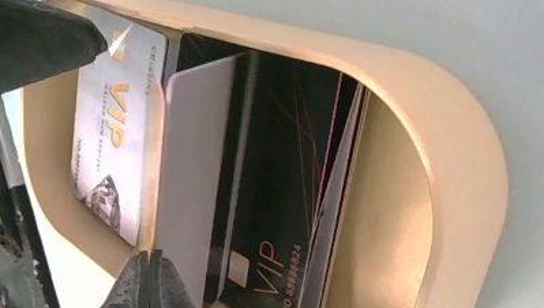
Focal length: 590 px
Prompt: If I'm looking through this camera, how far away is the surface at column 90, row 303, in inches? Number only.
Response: 12.6

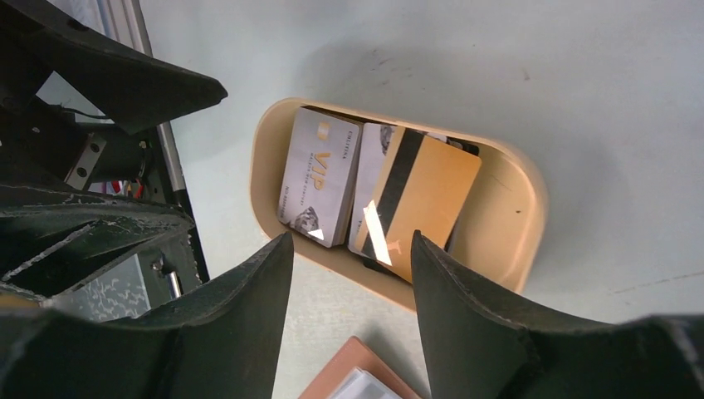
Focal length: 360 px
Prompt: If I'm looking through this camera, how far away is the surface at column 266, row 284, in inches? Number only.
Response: 4.0

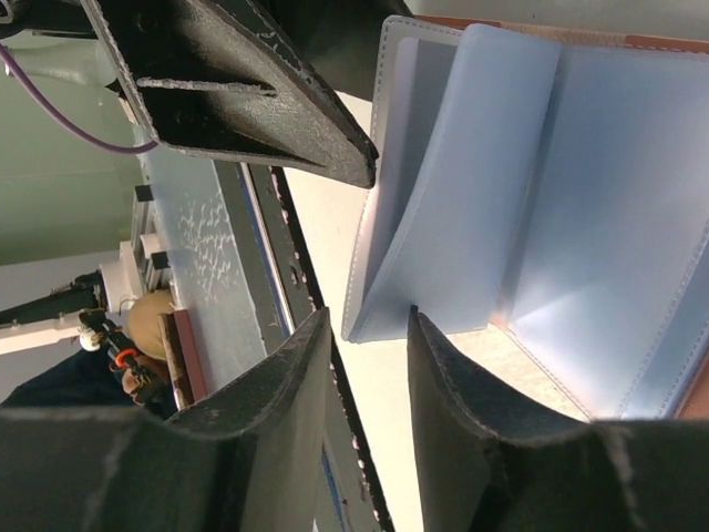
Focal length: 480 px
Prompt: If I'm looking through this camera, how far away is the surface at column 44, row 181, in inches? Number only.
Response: 61.1

